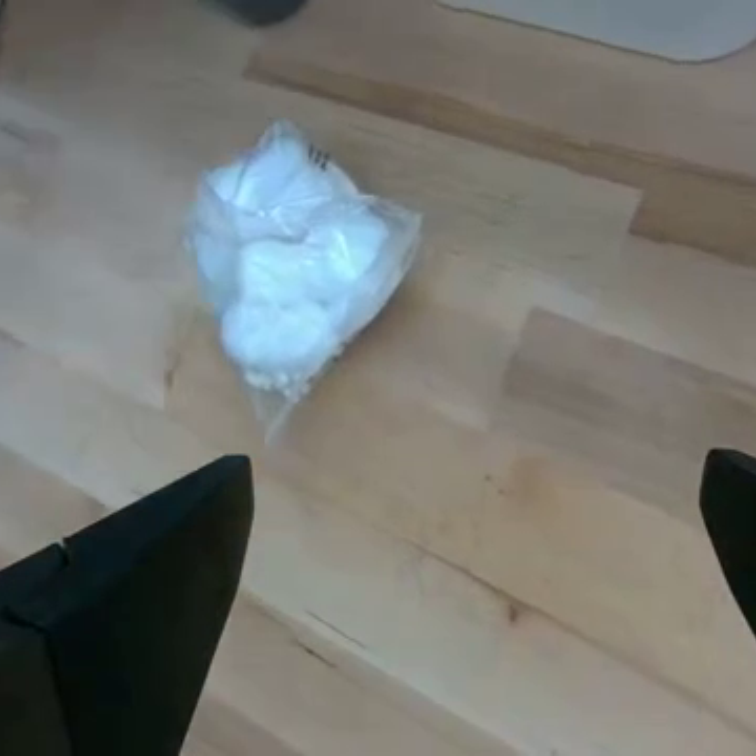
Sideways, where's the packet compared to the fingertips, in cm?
Left: 5.5 centimetres
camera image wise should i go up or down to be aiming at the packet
Up
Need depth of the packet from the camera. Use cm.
Approximately 21.4 centimetres
